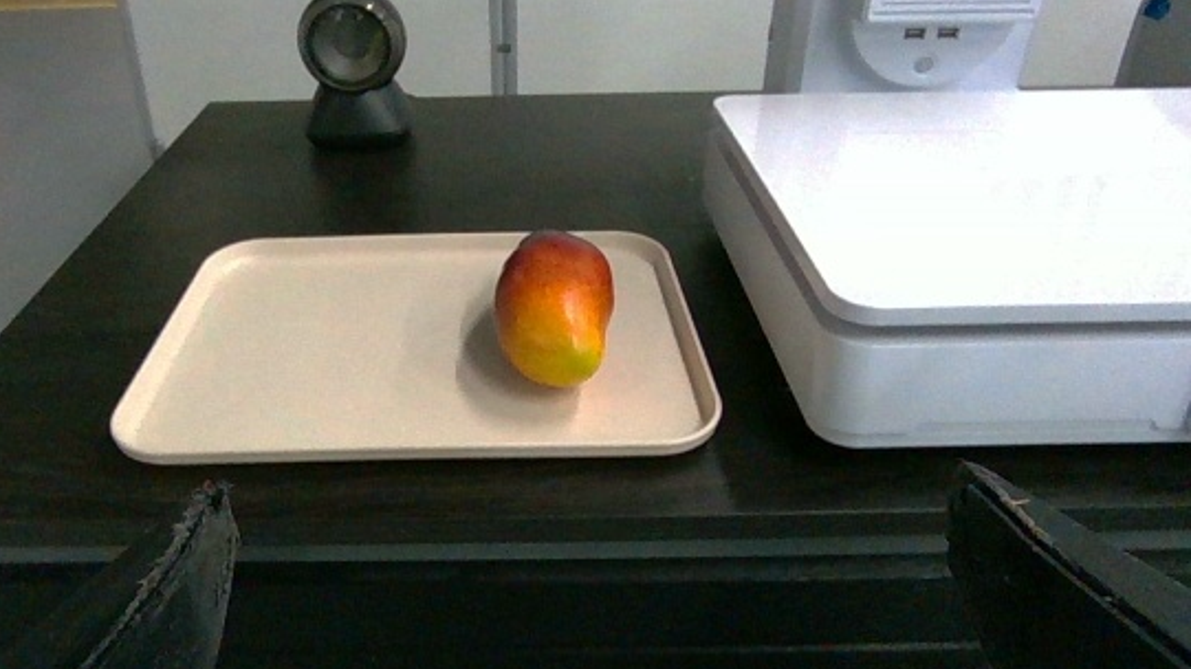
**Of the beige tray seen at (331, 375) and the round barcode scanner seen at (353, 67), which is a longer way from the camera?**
Probably the round barcode scanner.

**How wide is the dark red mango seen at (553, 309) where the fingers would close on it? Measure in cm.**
It's about 6.0 centimetres across.

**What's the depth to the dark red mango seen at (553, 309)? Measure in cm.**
Maybe 44.1 centimetres.

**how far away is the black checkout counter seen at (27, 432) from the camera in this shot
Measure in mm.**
The camera is 448 millimetres from the black checkout counter seen at (27, 432).

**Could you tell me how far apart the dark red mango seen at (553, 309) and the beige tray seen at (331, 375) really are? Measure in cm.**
Looks like 13.1 centimetres.

